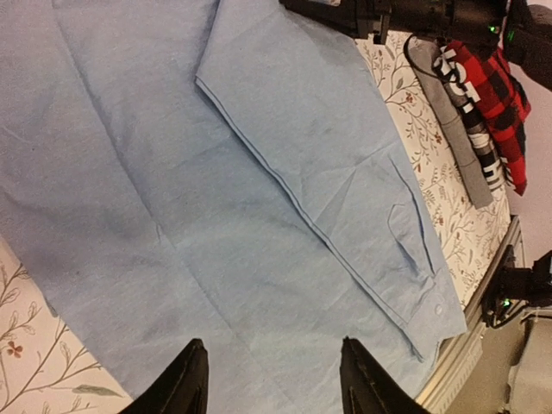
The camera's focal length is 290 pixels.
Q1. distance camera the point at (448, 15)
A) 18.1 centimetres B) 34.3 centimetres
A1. A)

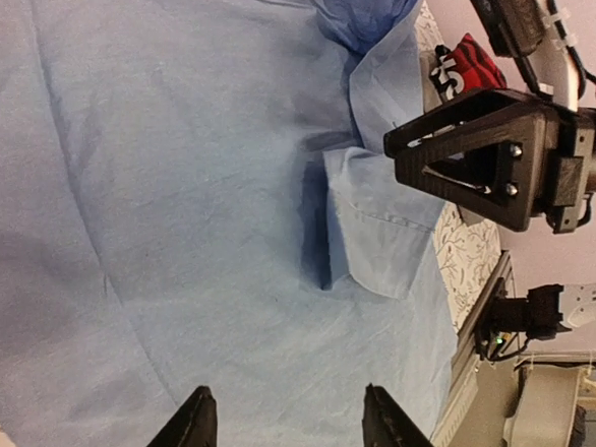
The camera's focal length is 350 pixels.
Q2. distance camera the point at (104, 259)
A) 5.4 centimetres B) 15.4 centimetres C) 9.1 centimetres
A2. B)

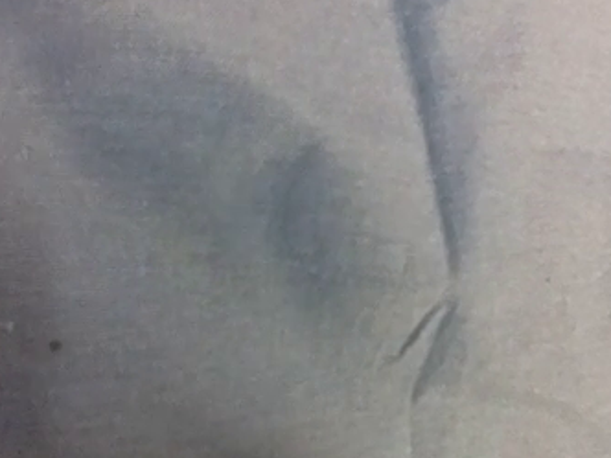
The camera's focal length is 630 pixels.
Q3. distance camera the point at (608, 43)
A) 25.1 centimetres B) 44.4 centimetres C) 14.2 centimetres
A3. C)

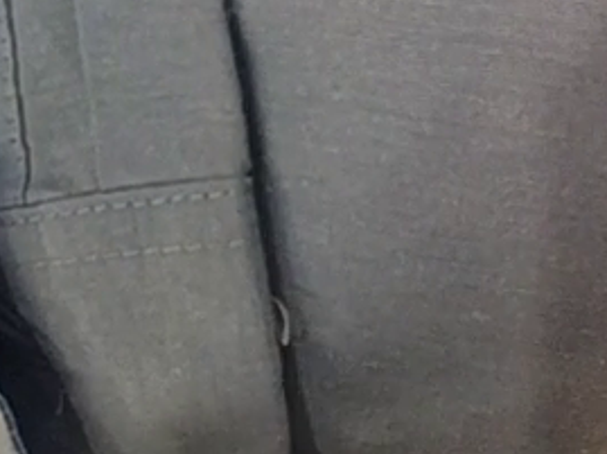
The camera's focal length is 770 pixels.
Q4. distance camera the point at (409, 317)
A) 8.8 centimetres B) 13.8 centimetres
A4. A)

